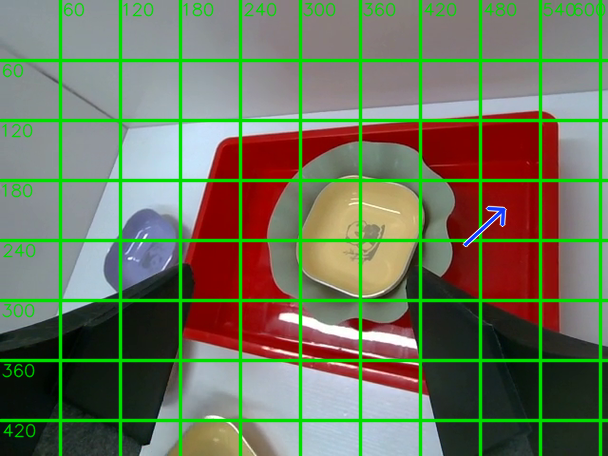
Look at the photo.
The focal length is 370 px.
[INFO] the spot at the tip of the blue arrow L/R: Right.
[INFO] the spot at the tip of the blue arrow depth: 43 centimeters.
